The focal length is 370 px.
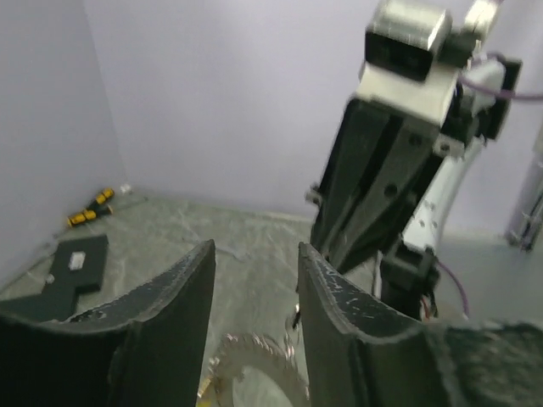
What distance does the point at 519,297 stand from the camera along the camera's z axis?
673 millimetres

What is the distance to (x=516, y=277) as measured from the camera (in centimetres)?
71.5

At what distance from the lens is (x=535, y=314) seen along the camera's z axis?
637mm

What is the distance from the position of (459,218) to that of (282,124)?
1.518 ft

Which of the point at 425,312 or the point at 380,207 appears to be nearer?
the point at 380,207

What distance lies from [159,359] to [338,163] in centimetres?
18.3

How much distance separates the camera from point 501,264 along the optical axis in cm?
74.7

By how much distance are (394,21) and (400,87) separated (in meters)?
0.041

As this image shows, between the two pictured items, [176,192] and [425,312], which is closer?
[425,312]

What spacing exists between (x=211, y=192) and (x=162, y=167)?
152 mm

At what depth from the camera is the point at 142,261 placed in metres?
0.770

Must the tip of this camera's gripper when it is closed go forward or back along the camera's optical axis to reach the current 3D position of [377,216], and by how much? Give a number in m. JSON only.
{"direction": "forward", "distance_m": 0.074}

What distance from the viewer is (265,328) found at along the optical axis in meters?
0.622

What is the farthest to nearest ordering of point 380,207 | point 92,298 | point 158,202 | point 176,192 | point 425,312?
point 176,192
point 158,202
point 92,298
point 425,312
point 380,207

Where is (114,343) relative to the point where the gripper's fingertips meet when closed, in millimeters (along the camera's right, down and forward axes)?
(-16, 1, -98)

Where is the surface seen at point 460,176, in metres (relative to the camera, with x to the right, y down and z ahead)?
(0.284, -0.040, 0.549)

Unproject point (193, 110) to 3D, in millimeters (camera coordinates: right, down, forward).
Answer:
(-190, -225, 887)

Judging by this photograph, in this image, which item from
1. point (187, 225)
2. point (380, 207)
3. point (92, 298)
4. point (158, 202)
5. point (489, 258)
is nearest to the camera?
point (380, 207)

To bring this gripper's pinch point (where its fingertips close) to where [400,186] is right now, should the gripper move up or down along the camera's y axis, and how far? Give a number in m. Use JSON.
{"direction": "up", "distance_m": 0.029}

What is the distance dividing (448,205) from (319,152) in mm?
355

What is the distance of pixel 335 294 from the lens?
9.0 cm

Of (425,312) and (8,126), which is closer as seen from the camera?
(425,312)

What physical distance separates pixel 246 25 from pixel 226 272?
0.508 m

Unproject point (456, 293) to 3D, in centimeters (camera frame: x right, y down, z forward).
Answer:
(34.5, 16.8, 67.7)

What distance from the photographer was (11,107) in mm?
700

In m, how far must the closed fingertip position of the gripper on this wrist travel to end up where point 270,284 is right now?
0.577

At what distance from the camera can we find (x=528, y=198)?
2.462 feet
